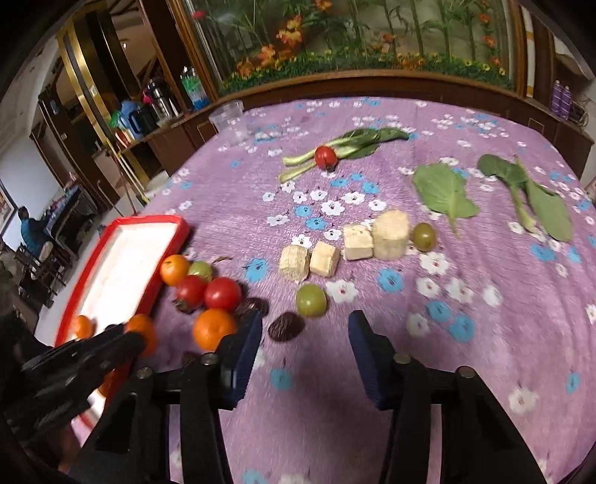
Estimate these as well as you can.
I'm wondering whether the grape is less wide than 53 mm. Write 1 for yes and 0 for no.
1
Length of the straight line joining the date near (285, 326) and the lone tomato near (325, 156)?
Approximately 219 mm.
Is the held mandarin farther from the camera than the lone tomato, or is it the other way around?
The lone tomato lies farther out.
